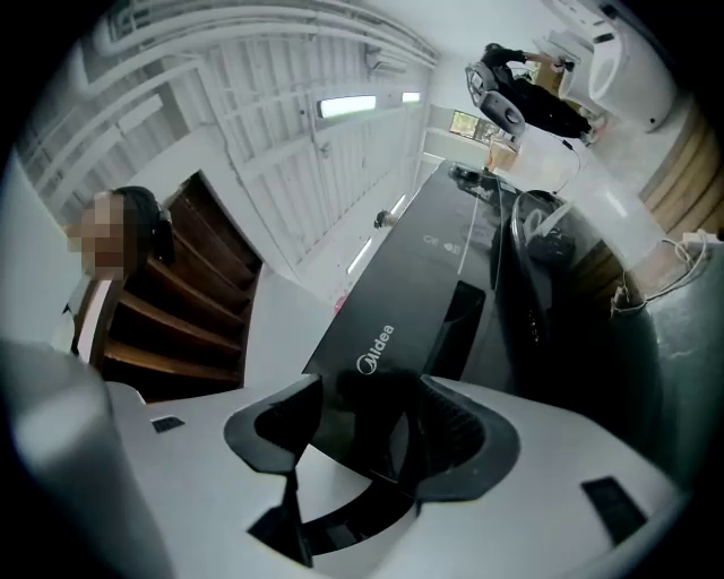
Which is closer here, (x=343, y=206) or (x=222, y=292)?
(x=222, y=292)

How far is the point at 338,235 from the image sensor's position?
3475mm

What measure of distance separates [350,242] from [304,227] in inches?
67.03

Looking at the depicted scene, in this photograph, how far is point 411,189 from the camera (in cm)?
574.6

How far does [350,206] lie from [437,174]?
3.508 metres

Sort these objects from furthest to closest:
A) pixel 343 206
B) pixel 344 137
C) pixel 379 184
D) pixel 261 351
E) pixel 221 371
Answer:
pixel 379 184
pixel 343 206
pixel 344 137
pixel 261 351
pixel 221 371

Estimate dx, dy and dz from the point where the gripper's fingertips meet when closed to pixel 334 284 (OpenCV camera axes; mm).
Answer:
(-789, -198, 4194)

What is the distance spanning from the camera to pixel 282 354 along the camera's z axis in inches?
61.28

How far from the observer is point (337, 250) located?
3724mm

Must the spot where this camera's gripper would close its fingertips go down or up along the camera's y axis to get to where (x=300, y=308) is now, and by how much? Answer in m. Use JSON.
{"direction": "down", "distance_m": 0.148}

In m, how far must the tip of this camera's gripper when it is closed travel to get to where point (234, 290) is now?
1.882

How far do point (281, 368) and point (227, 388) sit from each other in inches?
21.71

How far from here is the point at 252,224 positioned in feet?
4.830

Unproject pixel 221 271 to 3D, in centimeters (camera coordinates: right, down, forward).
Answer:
(-140.8, -17.7, 137.6)

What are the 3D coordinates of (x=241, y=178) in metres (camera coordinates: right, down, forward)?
(-1.072, -0.969, 1.131)

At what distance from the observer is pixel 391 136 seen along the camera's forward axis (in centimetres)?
322.3

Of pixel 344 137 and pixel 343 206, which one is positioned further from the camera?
pixel 343 206

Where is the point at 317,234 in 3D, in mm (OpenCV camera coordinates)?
(-852, -980, 2881)

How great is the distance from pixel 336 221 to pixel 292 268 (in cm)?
145.3

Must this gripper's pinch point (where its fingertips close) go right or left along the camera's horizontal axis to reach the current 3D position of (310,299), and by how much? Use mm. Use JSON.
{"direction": "left", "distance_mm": 620}

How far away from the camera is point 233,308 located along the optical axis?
1531mm

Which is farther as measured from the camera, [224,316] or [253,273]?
[253,273]

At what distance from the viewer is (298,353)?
158.6 cm

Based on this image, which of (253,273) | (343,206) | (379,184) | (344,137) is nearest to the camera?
(253,273)

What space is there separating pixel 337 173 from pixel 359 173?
2.423 ft

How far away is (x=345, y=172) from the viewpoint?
269.1 centimetres

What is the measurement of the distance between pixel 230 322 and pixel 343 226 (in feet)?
9.228
